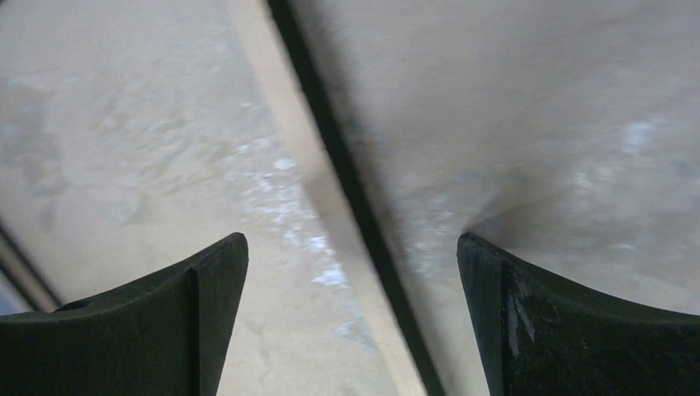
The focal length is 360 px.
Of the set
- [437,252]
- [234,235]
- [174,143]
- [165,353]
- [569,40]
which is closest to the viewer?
[165,353]

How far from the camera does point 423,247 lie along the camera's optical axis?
16.1 cm

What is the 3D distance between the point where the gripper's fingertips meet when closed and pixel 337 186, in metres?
0.028

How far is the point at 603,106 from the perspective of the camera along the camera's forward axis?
11.5 centimetres

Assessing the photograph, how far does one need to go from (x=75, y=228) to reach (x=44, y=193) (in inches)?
1.21

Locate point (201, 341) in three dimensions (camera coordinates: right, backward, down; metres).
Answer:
(-0.045, -0.105, 0.040)

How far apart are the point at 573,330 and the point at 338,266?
0.409 feet

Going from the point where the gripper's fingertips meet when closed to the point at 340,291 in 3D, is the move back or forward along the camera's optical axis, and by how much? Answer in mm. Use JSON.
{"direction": "forward", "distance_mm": 41}

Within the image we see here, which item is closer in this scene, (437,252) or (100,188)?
(437,252)

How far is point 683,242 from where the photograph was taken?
0.408 feet

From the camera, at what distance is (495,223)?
0.145m

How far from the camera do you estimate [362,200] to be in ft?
0.530

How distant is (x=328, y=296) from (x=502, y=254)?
0.354 ft

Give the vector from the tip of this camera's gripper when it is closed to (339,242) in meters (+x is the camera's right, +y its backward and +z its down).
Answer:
(-0.007, -0.027, 0.003)

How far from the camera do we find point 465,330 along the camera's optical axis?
6.85 inches

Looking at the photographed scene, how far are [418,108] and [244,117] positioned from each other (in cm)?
8.0

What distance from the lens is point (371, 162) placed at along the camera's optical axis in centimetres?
15.2

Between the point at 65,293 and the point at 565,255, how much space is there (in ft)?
1.229

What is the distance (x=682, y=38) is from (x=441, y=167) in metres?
0.079

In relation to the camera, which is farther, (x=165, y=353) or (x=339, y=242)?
(x=339, y=242)

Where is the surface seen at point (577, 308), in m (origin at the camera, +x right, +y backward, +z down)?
(0.045, -0.072, 0.021)

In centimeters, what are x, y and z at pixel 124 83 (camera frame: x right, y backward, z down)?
(-11.8, -17.9, -6.1)

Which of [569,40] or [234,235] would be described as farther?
[234,235]

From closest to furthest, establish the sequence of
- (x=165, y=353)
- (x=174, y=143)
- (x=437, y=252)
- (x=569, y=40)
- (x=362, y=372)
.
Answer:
(x=165, y=353), (x=569, y=40), (x=437, y=252), (x=174, y=143), (x=362, y=372)

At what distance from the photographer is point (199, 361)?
103 millimetres

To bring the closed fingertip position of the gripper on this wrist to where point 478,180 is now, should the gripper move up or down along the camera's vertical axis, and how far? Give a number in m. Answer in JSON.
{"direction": "up", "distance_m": 0.024}

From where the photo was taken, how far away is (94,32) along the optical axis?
6.76 inches
